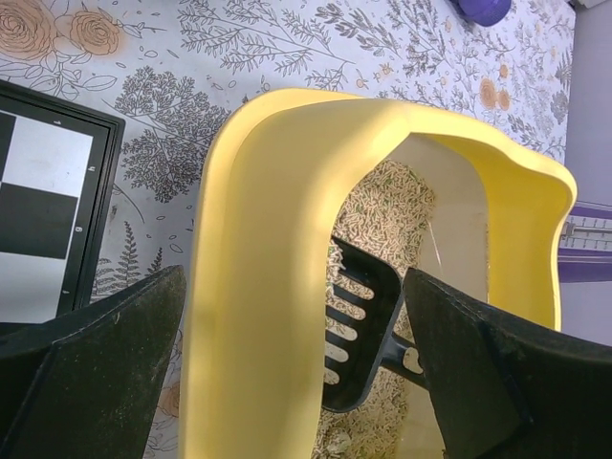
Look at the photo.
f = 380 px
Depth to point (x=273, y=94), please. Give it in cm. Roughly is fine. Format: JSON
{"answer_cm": 20}

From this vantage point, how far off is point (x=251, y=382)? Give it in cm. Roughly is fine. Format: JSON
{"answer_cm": 17}

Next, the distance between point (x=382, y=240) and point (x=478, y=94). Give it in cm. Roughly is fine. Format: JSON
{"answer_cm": 27}

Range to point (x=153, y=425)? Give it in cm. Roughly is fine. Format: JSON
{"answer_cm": 25}

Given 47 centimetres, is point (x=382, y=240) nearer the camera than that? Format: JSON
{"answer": true}

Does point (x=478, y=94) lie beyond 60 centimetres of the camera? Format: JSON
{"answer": false}

